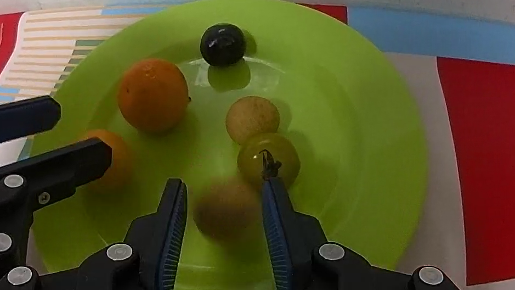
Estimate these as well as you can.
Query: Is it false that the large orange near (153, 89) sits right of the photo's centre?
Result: yes
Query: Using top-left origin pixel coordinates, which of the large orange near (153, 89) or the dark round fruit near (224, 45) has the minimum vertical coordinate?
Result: the dark round fruit
